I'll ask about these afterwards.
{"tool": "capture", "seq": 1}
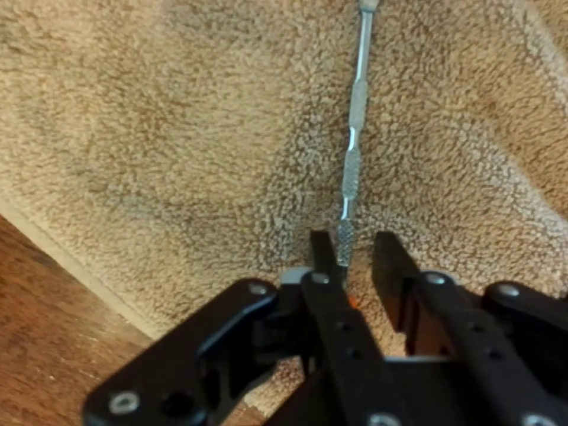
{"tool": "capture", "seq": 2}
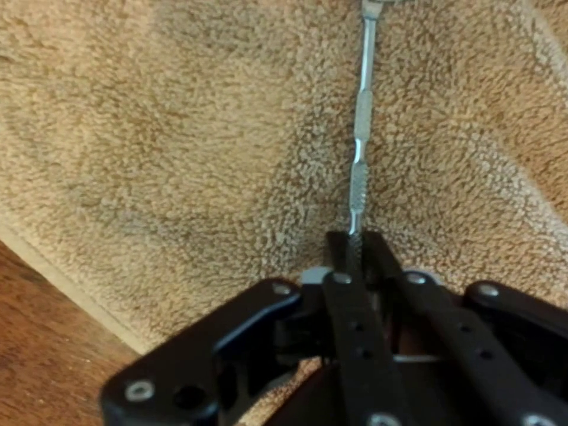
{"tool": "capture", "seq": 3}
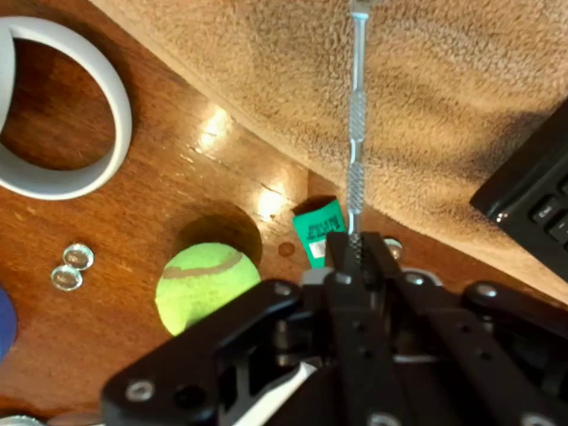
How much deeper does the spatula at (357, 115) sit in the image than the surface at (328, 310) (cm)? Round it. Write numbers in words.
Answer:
five centimetres
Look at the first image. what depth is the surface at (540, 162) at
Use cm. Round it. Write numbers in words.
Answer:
nineteen centimetres
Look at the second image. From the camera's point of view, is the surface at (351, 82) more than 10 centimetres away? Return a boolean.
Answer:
true
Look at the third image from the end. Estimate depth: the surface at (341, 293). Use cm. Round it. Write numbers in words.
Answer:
twelve centimetres
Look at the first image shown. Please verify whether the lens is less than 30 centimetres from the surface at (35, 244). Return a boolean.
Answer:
true
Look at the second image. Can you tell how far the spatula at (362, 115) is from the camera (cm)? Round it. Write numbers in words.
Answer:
seventeen centimetres
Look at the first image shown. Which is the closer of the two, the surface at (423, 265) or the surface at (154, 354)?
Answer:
the surface at (154, 354)
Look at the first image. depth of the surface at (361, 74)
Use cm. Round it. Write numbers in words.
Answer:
seventeen centimetres
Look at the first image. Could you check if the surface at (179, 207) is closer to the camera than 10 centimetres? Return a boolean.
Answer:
false
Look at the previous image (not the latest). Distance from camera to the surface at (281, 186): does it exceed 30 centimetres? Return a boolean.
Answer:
false
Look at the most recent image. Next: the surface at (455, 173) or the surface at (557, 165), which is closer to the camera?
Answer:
the surface at (557, 165)
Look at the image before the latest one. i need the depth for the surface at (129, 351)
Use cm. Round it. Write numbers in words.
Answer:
seventeen centimetres
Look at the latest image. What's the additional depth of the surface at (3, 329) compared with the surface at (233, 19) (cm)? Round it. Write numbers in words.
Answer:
seven centimetres
